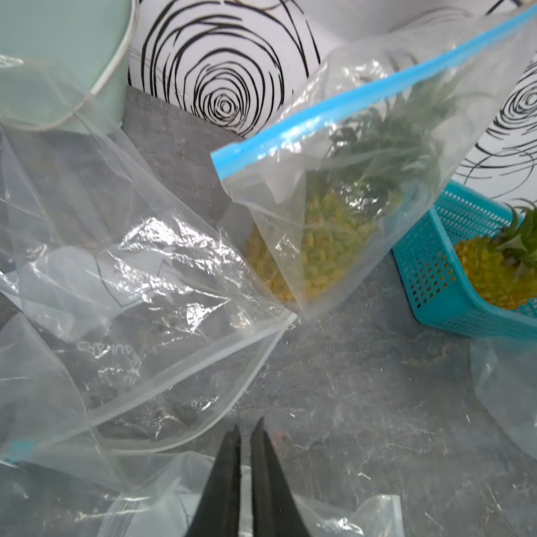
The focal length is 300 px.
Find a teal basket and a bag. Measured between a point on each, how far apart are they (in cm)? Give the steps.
Teal basket: pixel (442, 298), depth ≈ 40.5 cm
Bag: pixel (341, 174), depth ≈ 19.1 cm
Offset in the image plane ≈ 22.5 cm
Depth offset = 40.5 − 19.1 = 21.4 cm
Distance = √(offset in the image plane² + depth offset²) = √(22.5² + 21.4²) = 31.1 cm
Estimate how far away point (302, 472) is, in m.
0.278
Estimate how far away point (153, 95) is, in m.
0.472
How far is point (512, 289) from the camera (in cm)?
39.0
